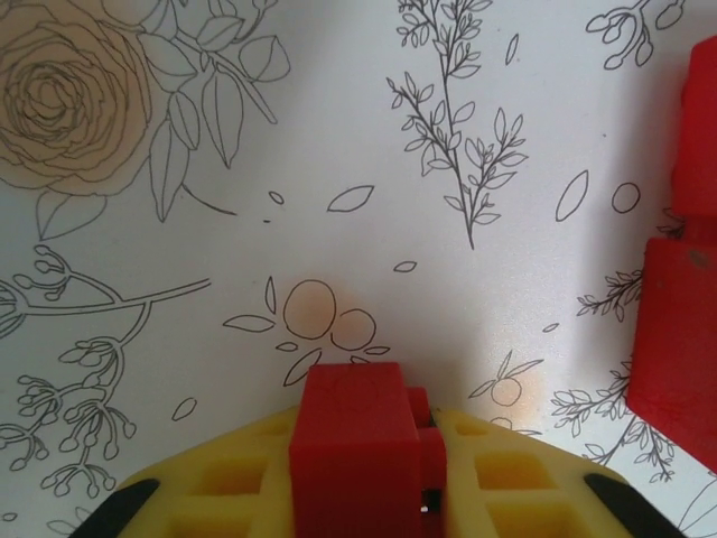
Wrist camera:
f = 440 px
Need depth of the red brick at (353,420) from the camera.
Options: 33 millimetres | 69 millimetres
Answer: 69 millimetres
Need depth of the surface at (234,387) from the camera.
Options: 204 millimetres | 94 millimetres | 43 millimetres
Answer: 94 millimetres
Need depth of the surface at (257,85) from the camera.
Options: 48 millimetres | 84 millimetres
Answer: 84 millimetres
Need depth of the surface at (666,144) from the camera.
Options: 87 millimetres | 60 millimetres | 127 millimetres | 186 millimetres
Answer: 87 millimetres
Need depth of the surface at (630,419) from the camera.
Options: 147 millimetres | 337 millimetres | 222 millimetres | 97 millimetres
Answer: 97 millimetres
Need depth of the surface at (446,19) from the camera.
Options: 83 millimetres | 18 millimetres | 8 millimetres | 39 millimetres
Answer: 83 millimetres
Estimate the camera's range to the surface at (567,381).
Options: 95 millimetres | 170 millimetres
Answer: 95 millimetres
